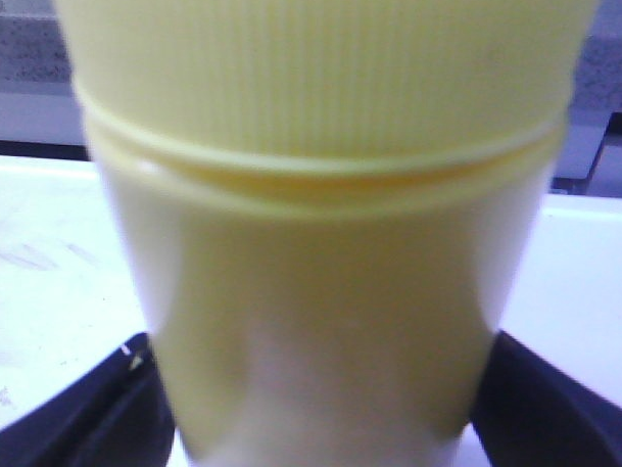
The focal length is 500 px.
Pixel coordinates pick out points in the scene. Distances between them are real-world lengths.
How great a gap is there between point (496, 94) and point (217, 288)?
0.056 m

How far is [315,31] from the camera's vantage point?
62 millimetres

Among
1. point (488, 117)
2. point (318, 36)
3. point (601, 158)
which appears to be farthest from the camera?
point (601, 158)

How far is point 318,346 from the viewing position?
0.069 m

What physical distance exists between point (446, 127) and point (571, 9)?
0.168 feet

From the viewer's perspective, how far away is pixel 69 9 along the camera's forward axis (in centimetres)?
7.1

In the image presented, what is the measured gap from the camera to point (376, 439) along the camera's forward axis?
8.3 cm

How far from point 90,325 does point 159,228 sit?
0.174 meters

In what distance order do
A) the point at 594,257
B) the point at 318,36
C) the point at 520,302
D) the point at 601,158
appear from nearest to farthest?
the point at 318,36 → the point at 520,302 → the point at 594,257 → the point at 601,158

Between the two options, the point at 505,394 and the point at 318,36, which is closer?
the point at 318,36

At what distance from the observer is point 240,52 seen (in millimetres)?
64

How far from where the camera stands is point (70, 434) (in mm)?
73

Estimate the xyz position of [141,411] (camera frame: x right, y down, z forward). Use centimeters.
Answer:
(-3.2, 3.4, 9.7)

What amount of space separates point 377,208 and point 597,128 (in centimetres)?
27.2

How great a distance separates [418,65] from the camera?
0.227 ft

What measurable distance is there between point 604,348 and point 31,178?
328 mm

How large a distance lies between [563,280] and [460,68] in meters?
0.204

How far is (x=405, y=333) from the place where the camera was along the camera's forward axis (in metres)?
0.072

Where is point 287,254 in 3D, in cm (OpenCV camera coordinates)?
(-0.3, 0.3, 6.4)

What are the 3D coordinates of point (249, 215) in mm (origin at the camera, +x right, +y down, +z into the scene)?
(-8, -2, 64)

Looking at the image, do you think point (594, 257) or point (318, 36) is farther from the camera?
point (594, 257)

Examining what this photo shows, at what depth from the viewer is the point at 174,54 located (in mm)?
66

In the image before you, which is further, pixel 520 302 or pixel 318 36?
pixel 520 302
